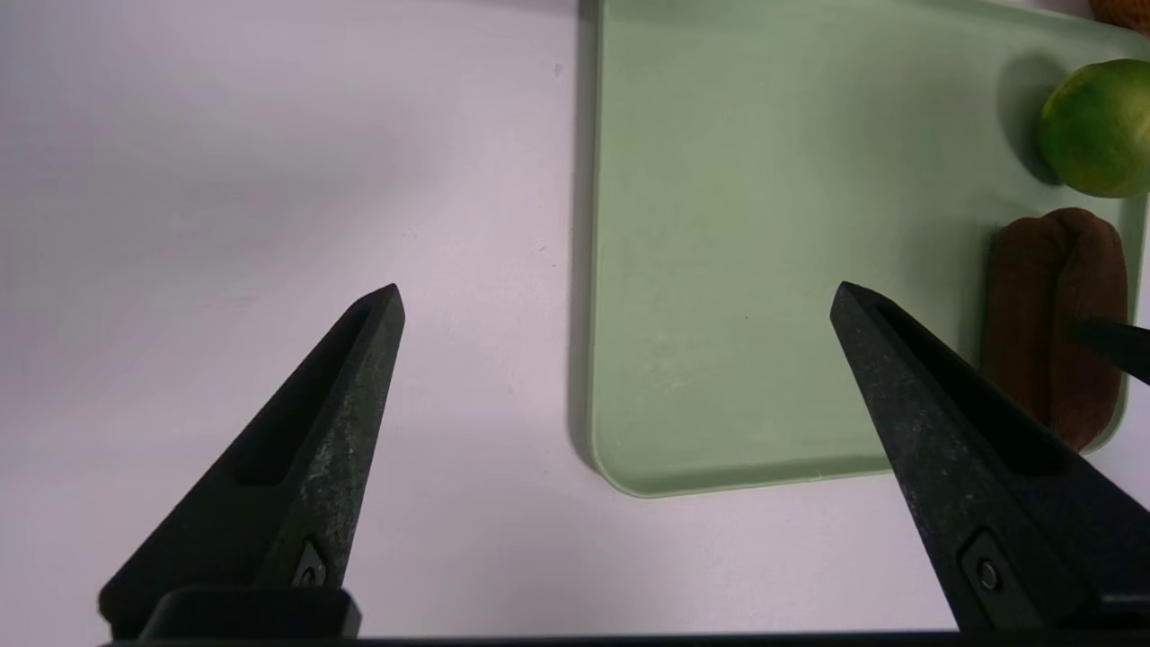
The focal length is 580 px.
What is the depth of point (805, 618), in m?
0.329
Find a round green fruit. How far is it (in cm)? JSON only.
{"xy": [1099, 127], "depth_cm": 31.1}
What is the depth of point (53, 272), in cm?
21.4
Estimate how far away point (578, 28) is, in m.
0.265
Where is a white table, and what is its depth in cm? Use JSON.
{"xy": [225, 179], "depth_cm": 22.8}
